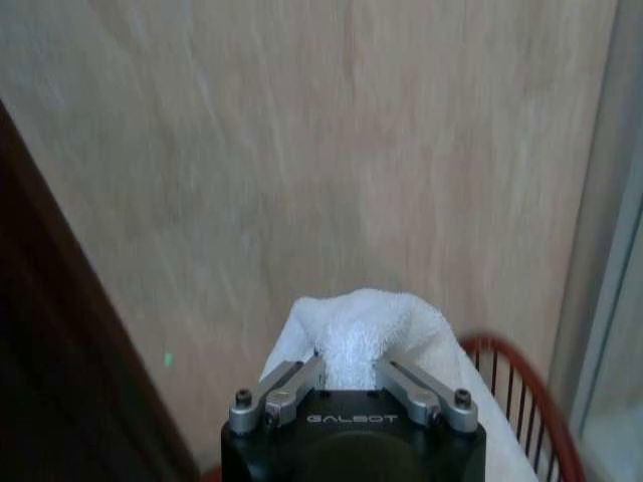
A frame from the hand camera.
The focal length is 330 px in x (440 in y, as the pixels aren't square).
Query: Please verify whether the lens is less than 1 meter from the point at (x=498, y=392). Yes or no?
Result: yes
